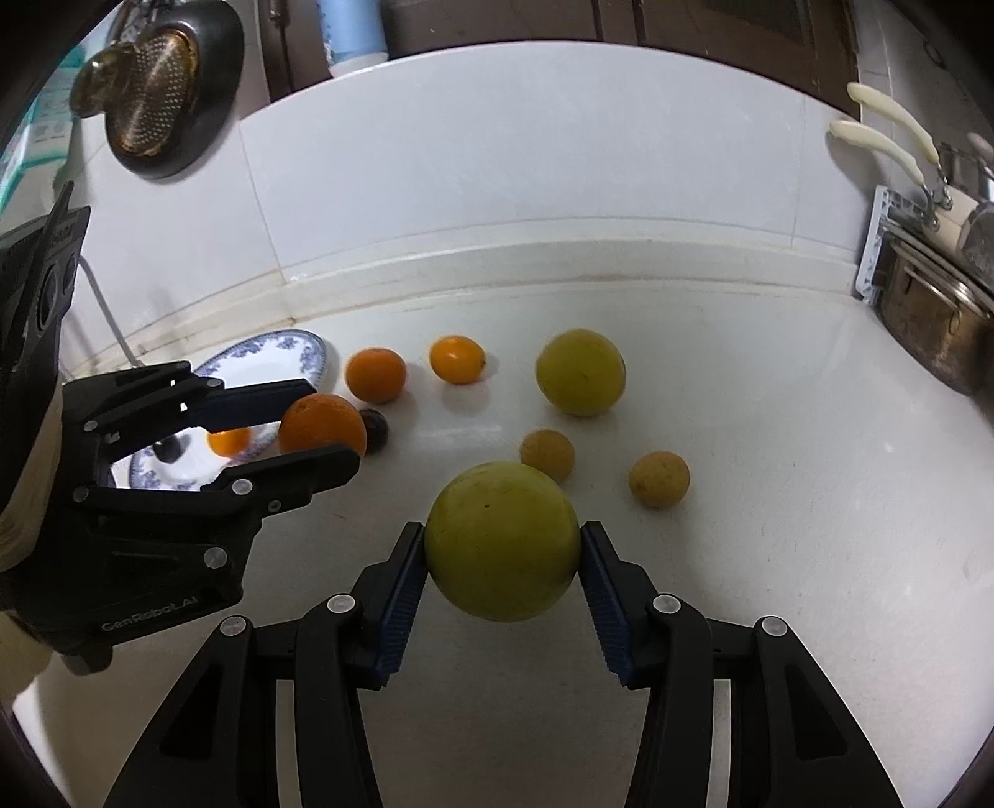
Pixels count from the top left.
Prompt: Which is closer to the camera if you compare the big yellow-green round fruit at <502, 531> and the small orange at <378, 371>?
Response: big yellow-green round fruit

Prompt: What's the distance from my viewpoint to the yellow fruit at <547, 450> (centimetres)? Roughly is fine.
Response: 17

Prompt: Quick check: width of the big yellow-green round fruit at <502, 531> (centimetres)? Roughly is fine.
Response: 4

